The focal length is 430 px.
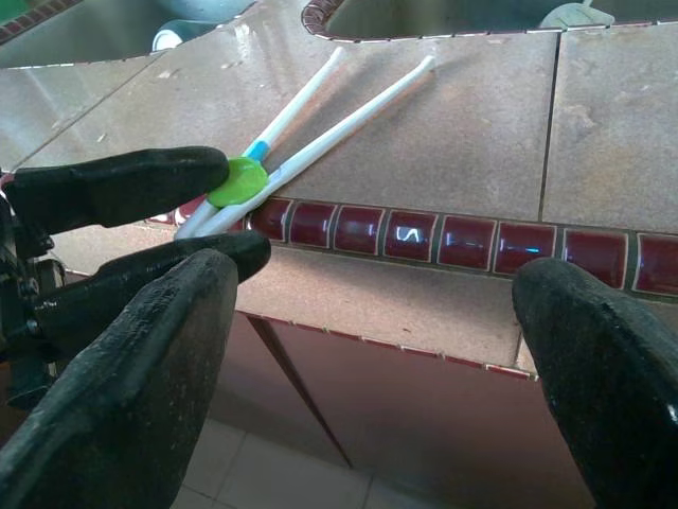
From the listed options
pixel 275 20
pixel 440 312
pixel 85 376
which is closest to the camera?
pixel 85 376

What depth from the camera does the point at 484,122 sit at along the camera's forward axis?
0.179m

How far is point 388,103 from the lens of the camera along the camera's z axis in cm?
20.5

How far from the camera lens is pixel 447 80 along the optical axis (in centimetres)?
20.8

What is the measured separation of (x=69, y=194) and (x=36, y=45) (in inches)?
23.08

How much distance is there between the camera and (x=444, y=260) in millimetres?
144

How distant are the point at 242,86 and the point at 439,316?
0.188 metres

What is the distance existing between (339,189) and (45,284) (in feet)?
0.351

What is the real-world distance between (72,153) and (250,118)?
0.387 ft

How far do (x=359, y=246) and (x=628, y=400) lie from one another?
0.103 metres

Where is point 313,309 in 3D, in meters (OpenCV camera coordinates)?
(-0.011, 0.028, 0.197)

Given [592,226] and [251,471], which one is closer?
[592,226]

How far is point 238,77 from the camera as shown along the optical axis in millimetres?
275

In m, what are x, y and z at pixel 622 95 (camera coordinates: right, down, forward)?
(0.114, -0.060, 0.169)

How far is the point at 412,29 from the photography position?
1.634 feet

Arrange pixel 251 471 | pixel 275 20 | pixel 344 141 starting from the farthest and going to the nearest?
1. pixel 251 471
2. pixel 275 20
3. pixel 344 141

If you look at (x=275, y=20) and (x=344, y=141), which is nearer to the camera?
(x=344, y=141)

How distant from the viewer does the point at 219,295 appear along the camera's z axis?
0.087m

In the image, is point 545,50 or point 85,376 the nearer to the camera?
point 85,376

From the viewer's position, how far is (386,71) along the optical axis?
229 mm

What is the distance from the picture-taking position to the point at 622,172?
14.2 centimetres

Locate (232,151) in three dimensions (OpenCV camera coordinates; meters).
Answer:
(-0.052, -0.048, 0.213)

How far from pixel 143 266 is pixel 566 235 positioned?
5.08 inches
